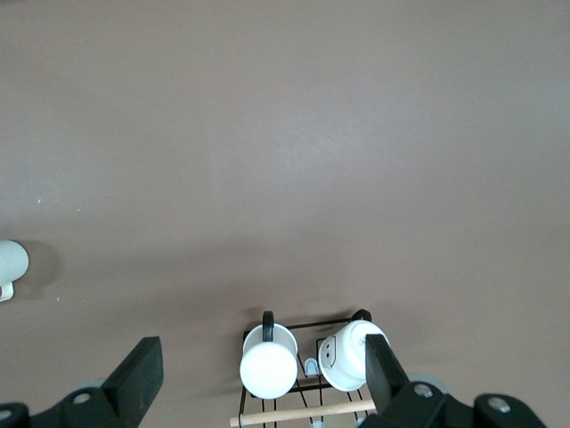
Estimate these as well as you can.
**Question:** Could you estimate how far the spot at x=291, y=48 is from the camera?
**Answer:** 61.4 centimetres

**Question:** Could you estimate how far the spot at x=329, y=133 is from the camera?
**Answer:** 63.3 centimetres

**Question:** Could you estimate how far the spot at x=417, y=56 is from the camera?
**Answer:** 62.4 centimetres

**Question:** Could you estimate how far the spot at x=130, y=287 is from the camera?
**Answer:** 64.9 centimetres

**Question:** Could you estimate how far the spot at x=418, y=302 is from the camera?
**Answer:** 67.5 centimetres

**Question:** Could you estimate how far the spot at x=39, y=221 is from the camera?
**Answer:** 62.9 centimetres

